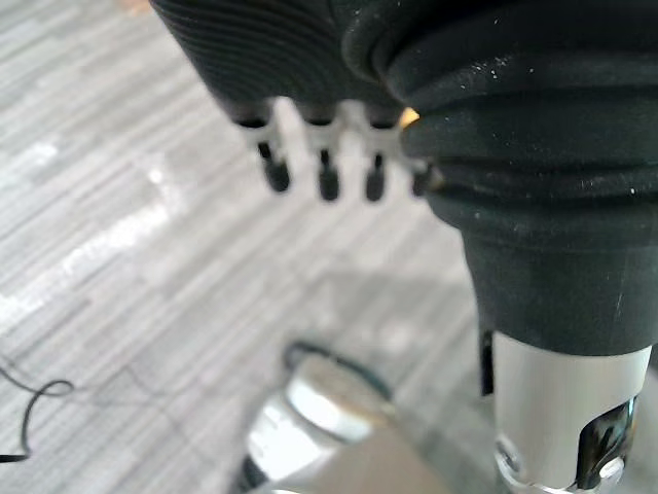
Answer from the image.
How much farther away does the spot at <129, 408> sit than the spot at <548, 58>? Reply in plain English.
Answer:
Roughly 41.2 centimetres.
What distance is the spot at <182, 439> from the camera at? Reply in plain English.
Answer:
I'd say 44.5 centimetres.
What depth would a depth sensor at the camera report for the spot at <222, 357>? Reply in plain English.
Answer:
I'd estimate 48.8 centimetres.
